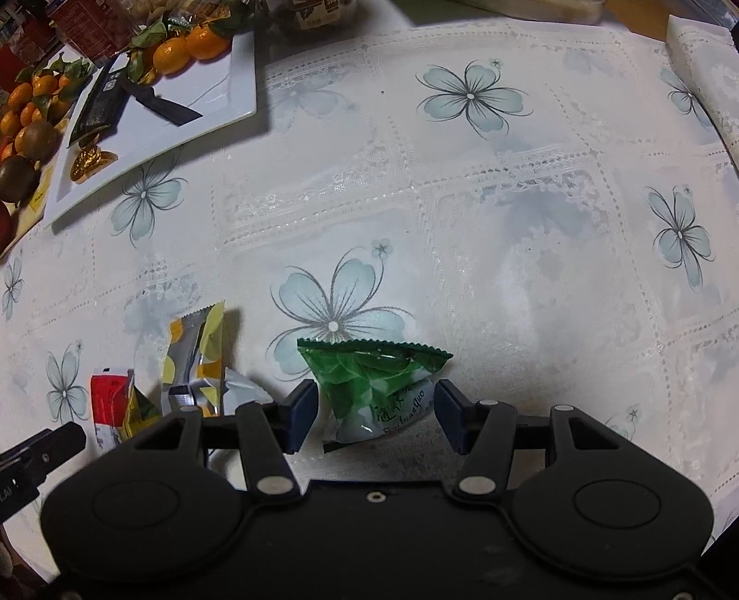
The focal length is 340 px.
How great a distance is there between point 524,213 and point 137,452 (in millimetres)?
208

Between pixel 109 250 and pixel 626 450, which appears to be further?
pixel 109 250

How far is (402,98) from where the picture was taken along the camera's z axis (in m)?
0.21

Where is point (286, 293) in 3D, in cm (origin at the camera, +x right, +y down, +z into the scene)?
(-5.2, -0.6, 19.0)

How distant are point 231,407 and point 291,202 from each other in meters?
0.12

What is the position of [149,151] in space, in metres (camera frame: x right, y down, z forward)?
(-0.169, -0.113, 0.195)

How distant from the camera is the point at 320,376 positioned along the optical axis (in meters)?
0.15

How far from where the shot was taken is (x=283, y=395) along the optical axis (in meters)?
0.18

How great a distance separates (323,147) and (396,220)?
0.07 m

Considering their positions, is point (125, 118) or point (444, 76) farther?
point (125, 118)

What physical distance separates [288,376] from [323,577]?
0.15 m

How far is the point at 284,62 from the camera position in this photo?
0.22 meters

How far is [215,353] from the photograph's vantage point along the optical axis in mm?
165

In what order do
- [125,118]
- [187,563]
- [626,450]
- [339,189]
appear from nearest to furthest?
1. [187,563]
2. [626,450]
3. [339,189]
4. [125,118]

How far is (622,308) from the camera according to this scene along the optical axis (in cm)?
17.1

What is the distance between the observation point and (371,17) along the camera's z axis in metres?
0.23

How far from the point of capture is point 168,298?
7.71 inches
